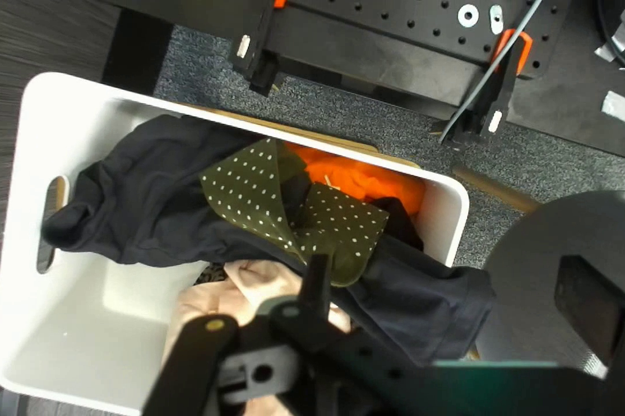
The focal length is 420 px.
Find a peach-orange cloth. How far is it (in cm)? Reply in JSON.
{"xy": [370, 182], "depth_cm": 46.8}
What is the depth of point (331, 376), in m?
0.091
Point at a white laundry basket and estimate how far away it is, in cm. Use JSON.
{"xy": [81, 318], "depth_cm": 49.8}
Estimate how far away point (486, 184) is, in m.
1.033
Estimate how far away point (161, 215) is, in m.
0.429
